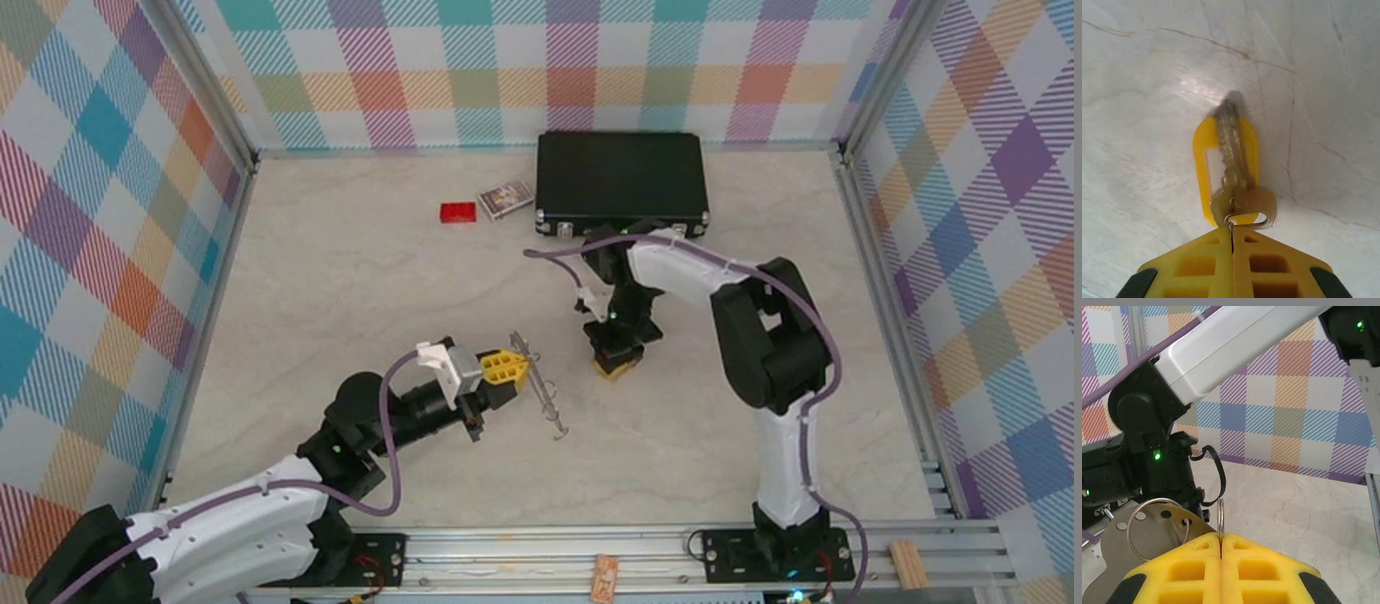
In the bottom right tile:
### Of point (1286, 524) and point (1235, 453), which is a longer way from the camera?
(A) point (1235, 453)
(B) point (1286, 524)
A

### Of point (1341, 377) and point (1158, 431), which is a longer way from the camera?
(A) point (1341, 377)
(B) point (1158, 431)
A

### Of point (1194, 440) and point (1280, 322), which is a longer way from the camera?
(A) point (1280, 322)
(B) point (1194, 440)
B

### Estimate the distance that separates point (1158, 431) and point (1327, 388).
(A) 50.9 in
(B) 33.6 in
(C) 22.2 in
C

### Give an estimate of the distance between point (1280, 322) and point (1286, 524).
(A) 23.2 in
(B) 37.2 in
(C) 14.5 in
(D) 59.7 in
C

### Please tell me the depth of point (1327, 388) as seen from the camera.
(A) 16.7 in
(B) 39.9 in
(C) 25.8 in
C

